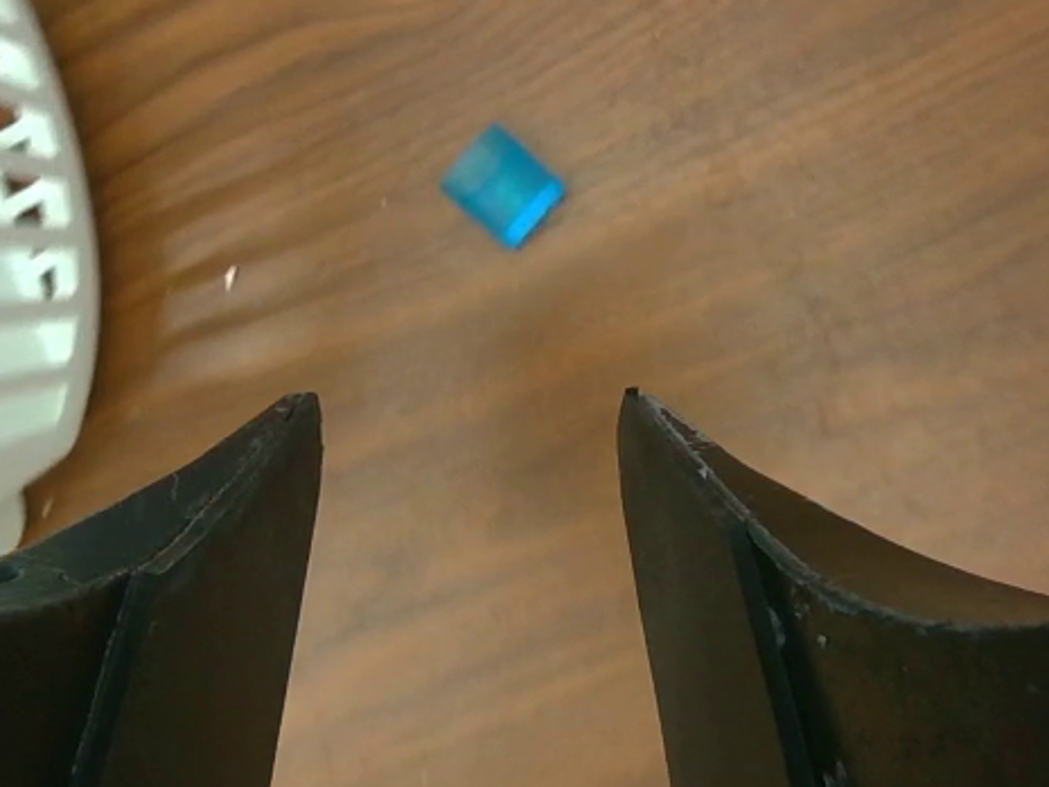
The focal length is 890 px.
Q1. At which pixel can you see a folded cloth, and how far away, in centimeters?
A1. Folded cloth not visible

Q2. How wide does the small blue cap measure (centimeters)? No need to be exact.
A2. About 3 cm

